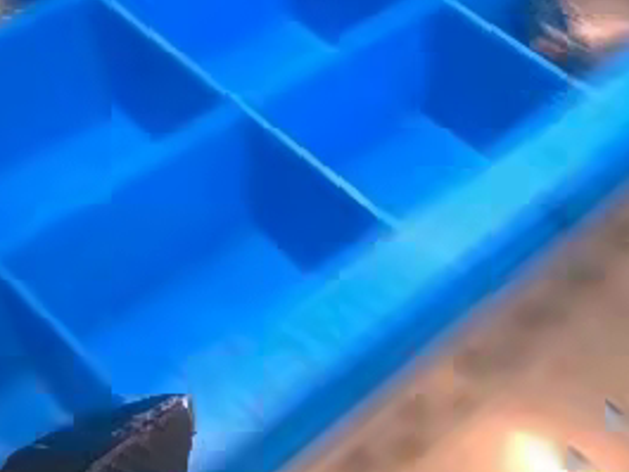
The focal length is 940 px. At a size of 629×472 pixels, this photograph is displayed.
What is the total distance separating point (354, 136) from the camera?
0.801 ft

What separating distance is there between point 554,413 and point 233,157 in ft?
0.30

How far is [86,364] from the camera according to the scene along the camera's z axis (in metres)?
0.17

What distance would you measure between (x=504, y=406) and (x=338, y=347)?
0.230 ft

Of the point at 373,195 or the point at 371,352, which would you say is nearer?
the point at 371,352

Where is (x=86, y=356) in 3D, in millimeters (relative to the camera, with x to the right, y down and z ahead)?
(-41, 22, 172)

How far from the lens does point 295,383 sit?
0.475 ft

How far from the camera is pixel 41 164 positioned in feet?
0.81

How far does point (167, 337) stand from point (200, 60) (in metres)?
0.09

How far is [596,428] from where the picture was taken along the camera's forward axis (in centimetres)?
20.2

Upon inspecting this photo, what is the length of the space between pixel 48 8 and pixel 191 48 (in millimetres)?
45

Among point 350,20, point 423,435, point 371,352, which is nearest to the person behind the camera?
point 371,352

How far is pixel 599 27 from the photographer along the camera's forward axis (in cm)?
23.5

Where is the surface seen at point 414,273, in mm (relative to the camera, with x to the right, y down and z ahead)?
(17, 7, 158)

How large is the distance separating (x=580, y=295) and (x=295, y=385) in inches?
4.09

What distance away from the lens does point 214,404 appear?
0.467 feet

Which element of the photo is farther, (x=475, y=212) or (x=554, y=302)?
(x=554, y=302)

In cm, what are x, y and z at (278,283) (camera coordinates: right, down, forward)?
(-0.8, 1.2, 22.5)

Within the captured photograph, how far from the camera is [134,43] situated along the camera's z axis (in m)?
0.23

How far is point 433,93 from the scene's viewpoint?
9.93 inches

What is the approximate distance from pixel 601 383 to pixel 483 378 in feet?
0.09

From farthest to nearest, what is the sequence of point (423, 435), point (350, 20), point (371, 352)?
point (350, 20) > point (423, 435) > point (371, 352)

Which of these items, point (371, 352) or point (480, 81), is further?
point (480, 81)
